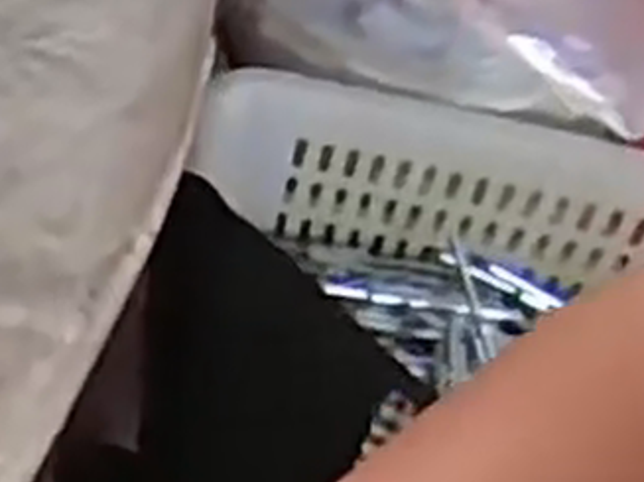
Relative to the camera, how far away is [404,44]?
3.072 feet

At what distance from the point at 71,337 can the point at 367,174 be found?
54.3 cm

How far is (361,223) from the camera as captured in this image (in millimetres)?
1051

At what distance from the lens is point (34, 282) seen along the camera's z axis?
1.611 feet

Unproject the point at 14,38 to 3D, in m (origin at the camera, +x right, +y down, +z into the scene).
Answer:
(-0.110, -0.073, 0.540)

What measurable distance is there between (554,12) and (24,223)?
31.0cm

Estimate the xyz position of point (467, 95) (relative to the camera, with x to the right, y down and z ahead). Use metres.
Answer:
(0.087, -0.089, 0.963)

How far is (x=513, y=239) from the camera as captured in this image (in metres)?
1.03

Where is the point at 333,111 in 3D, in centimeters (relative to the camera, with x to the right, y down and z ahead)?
(0.7, -8.1, 96.4)

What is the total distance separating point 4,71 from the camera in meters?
0.53

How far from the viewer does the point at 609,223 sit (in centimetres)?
101.2

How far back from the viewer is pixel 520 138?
0.98 metres

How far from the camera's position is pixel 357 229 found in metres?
1.06

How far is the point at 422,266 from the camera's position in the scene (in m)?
1.06
